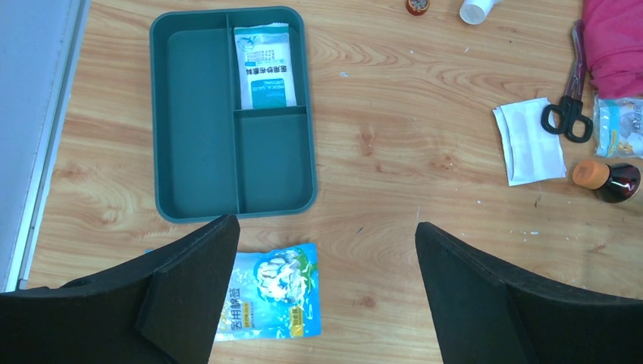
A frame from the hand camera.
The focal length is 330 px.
<question>A caption banner slides in from one edge of the photo. From which edge, top or bottom, must it come to cover the brown bottle at 613,180 before the white packet at 261,41?</question>
<answer>Bottom</answer>
<question>To slide the brown bottle at 613,180 to the nearest side edge of the photo, which way should it move, left or right?</question>
<answer>Right</answer>
<question>To shift a zoomed-in viewing window from the brown bottle at 613,180 over to the white packet at 261,41, would the window move right or left?</question>
<answer>Left</answer>
